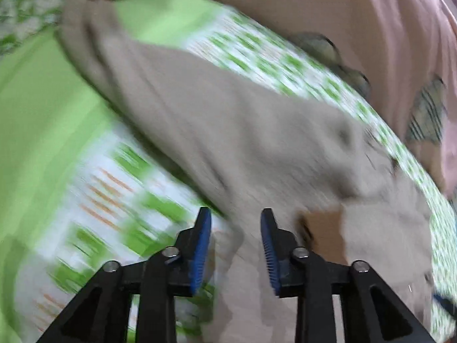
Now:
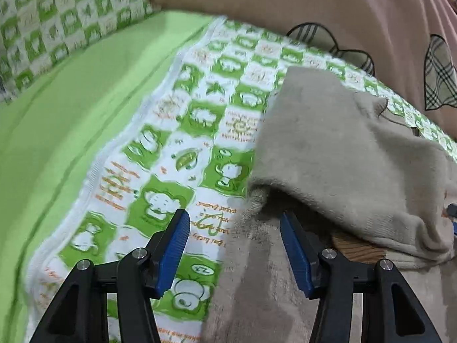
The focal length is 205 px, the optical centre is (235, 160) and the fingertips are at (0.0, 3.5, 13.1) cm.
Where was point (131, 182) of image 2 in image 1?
[121, 194]
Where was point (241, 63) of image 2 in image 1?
[242, 64]
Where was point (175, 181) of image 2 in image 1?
[167, 197]
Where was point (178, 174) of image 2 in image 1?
[171, 189]
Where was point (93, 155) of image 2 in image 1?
[77, 157]
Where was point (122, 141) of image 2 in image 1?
[111, 143]
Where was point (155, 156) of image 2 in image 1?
[147, 168]
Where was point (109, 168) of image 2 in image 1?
[96, 175]
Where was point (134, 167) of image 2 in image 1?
[124, 177]
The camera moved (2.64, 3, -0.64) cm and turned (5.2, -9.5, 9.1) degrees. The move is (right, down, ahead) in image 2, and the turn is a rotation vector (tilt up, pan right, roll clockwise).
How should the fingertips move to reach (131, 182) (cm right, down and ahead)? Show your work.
Same point in image 1: (121, 194)
Lens distortion: too large to triangulate
Depth ≈ 14.1 cm
Right of the camera ≈ -7.9 cm
Down from the camera ≈ 1.7 cm
From the fingertips = (right, down, depth) - fingertips = (-7.9, 1.7, 14.1) - (0.0, 3.5, 13.1) = (-7.9, -1.8, 1.0) cm
Between the fingers? no
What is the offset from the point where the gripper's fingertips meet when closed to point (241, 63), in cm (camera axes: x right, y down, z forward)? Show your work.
Same point in image 1: (242, 64)
Lens distortion: small
Corrected for the turn = (242, 64) rotated by (-5.2, 9.5, -9.1) degrees = (262, 82)
Parallax in x = 262 - 241 = 21 px
Pixels from centre = 262 - 235 = 27 px
Depth = (focal length * move right - pixels from centre * move ahead) / parallax = (205 * 2.64 - 27 * (-0.64)) / 21 = (541.2 - (-17.28)) / 21 = 558.48 / 21 = 26.6 cm
Right of the camera ≈ 0.8 cm
Down from the camera ≈ -13.7 cm
From the fingertips = (right, down, depth) - fingertips = (0.8, -13.7, 26.6) - (0.0, 3.5, 13.1) = (0.8, -17.2, 13.5) cm
Between the fingers? no
